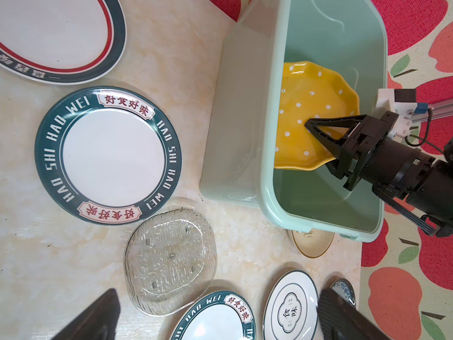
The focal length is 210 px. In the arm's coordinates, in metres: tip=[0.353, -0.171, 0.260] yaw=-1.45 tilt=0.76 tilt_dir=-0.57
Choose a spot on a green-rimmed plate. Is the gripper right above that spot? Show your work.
Green-rimmed plate: pixel (213, 336)
Where the gripper would land: (132, 233)
Error right in the picture ≈ 0.143 m
Error up in the picture ≈ -0.183 m
Picture right, in the arm's axes = (cos(yaw), sin(yaw)) = (cos(-1.45), sin(-1.45)) = (0.121, -0.993)
Picture up, in the arm's axes = (-sin(yaw), cos(yaw)) = (0.993, 0.121)
Move = error right · picture right + error up · picture up = 0.143 · (0.121, -0.993) + (-0.183) · (0.993, 0.121) = (-0.164, -0.164) m
New position = tip + move = (0.353, -0.171) + (-0.164, -0.164) = (0.189, -0.335) m
Length of the move = √((-0.164)² + (-0.164)²) = 0.232 m
Lined up (within 0.02 m)? 0.232 ≥ 0.02, so no
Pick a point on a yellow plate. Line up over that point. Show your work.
Yellow plate: pixel (317, 94)
Where the gripper would land: (132, 233)
Error right in the picture ≈ 0.260 m
Error up in the picture ≈ 0.206 m
Picture right, in the arm's axes = (cos(yaw), sin(yaw)) = (cos(-1.45), sin(-1.45)) = (0.121, -0.993)
Picture up, in the arm's axes = (-sin(yaw), cos(yaw)) = (0.993, 0.121)
Move = error right · picture right + error up · picture up = 0.260 · (0.121, -0.993) + 0.206 · (0.993, 0.121) = (0.236, -0.233) m
New position = tip + move = (0.353, -0.171) + (0.236, -0.233) = (0.589, -0.404) m
Length of the move = √(0.236² + (-0.233)²) = 0.332 m
Already lined up (within 0.02 m)? 0.332 ≥ 0.02, so no
